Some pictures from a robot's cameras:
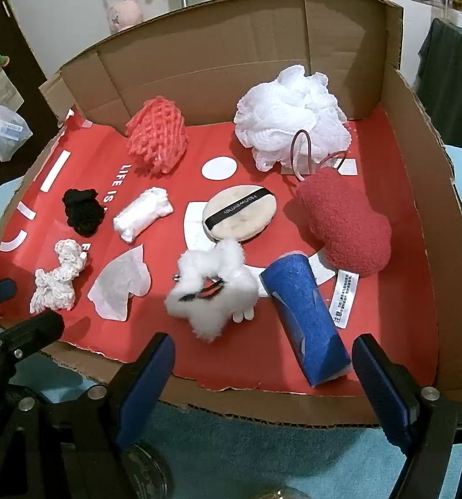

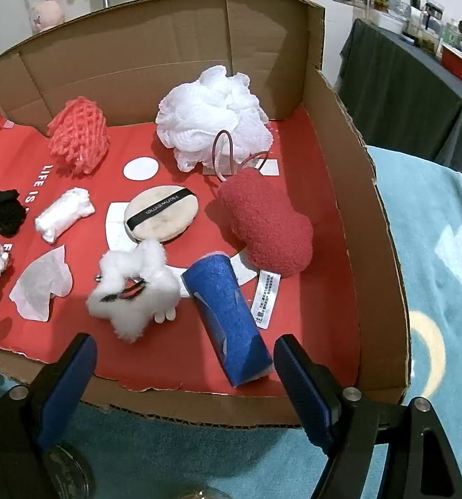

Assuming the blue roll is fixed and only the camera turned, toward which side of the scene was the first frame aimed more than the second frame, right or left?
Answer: left
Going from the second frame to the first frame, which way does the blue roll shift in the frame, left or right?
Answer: right
